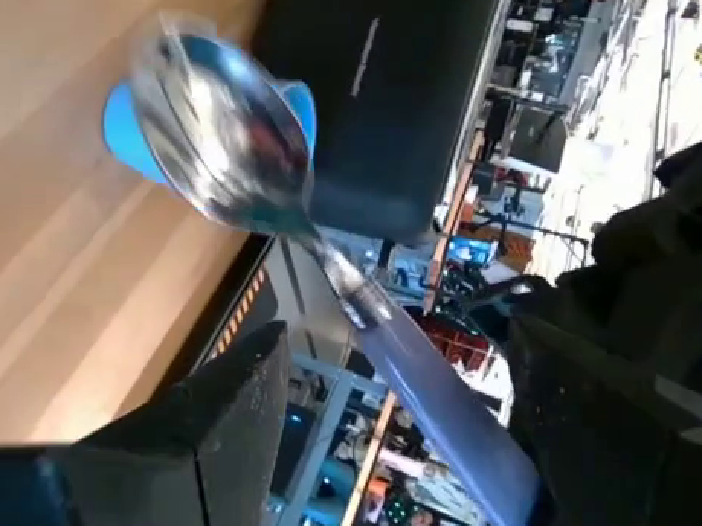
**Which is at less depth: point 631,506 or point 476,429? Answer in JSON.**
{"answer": "point 631,506"}

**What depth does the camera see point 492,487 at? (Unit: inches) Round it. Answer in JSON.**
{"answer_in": 4}

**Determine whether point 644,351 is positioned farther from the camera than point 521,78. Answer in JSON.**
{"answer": false}

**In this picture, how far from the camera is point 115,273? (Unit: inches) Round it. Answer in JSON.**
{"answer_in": 13}

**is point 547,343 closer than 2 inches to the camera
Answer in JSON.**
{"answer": false}

